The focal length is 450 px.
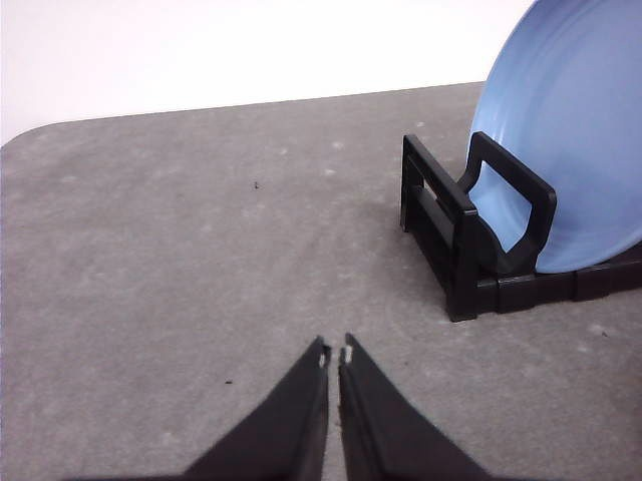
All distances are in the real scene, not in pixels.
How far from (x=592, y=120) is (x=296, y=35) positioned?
0.470 metres

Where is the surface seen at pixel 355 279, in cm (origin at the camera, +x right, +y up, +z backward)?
(1.6, -2.8, -32.7)

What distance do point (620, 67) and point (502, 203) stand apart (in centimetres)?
11.1

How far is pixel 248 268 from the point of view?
346 millimetres

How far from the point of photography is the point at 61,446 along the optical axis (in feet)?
0.755

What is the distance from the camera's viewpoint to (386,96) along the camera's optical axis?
68.3 cm

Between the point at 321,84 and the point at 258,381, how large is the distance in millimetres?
536

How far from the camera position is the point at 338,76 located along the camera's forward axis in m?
0.686

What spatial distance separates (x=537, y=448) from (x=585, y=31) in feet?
0.868

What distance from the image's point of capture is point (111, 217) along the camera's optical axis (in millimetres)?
426

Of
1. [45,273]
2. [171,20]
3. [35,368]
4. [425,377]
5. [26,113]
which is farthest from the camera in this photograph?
[26,113]

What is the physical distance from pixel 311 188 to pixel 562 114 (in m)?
0.226

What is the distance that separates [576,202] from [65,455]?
32.5cm

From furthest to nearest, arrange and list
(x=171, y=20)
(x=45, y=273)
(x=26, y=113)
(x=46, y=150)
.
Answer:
(x=26, y=113) > (x=171, y=20) > (x=46, y=150) > (x=45, y=273)

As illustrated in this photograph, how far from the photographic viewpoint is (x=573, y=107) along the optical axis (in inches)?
12.26

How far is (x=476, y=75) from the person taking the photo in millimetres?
705

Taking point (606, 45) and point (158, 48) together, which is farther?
point (158, 48)

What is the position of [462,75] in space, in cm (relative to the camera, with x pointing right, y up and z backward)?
(19.8, 25.2, -70.3)

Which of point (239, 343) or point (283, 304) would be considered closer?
point (239, 343)

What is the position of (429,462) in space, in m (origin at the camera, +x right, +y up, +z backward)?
(0.015, -0.034, -0.071)

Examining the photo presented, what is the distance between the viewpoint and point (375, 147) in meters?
0.524

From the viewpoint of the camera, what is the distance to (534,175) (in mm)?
272

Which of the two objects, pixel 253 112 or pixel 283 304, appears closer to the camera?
pixel 283 304
